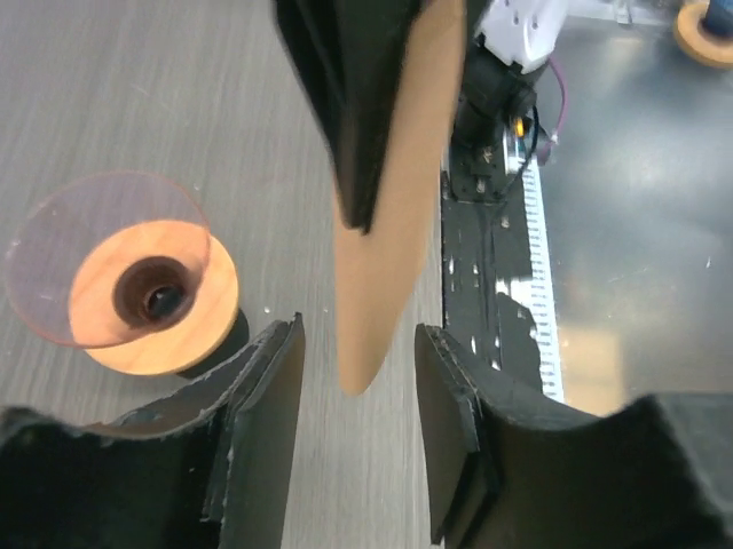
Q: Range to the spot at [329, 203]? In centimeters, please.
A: 53.2 centimeters.
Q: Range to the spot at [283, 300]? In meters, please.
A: 0.484 meters.
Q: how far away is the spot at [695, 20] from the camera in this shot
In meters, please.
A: 0.673 meters.
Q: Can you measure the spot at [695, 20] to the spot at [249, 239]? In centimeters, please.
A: 73.7 centimeters.
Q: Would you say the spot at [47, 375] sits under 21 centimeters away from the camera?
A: Nope.
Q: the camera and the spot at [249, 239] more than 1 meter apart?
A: Nope.
